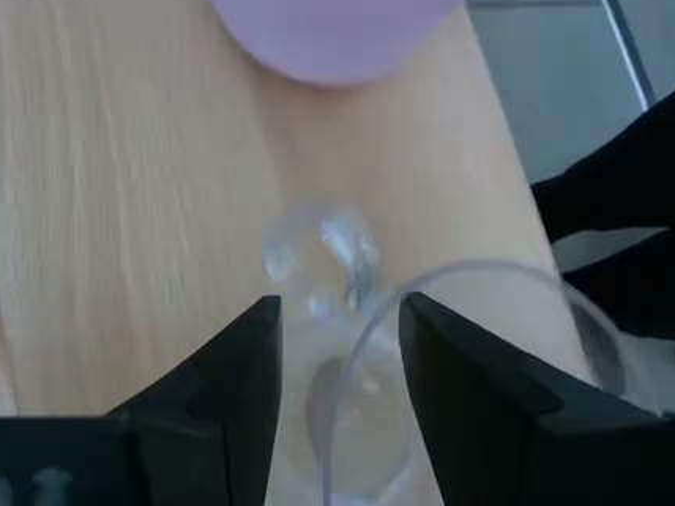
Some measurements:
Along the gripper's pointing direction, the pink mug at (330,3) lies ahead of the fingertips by 5 centimeters.
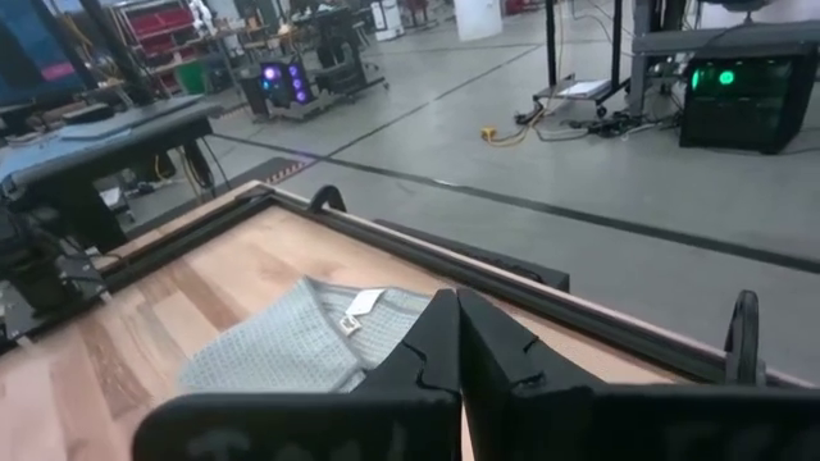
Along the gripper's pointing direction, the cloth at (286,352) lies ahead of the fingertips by 27 centimeters.
